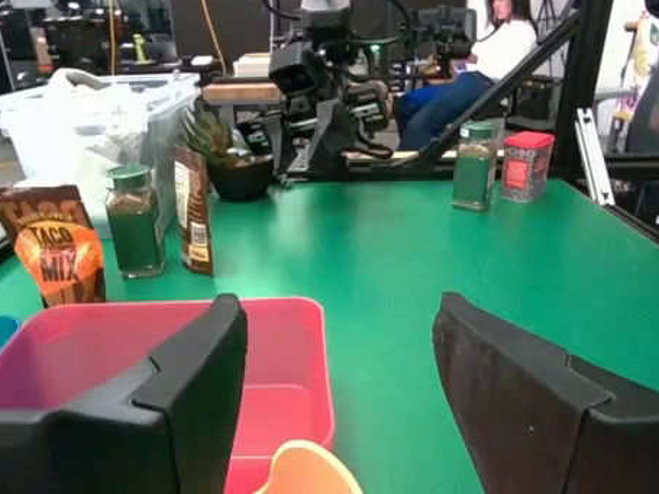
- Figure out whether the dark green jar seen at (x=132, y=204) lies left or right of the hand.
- Left
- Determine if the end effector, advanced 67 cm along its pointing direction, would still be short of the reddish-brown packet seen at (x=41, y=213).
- No
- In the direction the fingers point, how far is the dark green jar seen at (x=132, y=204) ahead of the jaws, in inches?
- 13.3 in
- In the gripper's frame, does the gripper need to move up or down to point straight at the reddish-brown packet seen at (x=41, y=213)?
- Down
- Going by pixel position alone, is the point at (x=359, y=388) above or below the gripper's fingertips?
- Below
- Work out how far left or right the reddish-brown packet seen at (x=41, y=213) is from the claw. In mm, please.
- Left 221 mm
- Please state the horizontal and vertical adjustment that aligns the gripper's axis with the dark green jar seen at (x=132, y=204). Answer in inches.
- Left 6.7 in; down 2.7 in
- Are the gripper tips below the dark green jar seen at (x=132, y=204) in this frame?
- Yes
